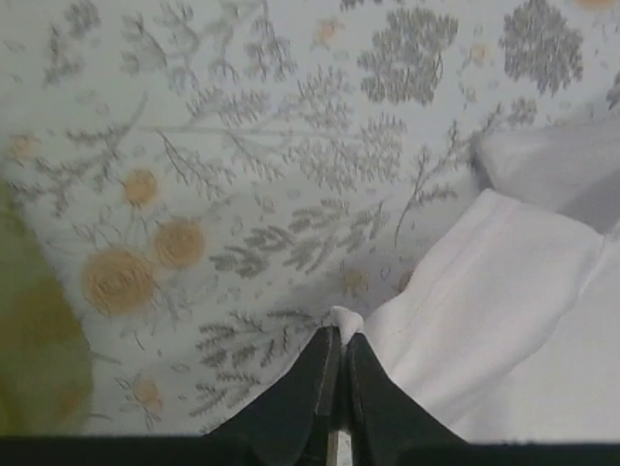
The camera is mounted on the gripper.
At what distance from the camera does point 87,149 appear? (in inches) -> 12.9 in
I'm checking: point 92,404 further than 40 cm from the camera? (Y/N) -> N
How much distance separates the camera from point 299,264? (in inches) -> 13.2 in
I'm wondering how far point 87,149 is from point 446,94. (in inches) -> 8.5 in
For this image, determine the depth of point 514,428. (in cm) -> 26.8 cm
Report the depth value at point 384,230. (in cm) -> 34.2 cm
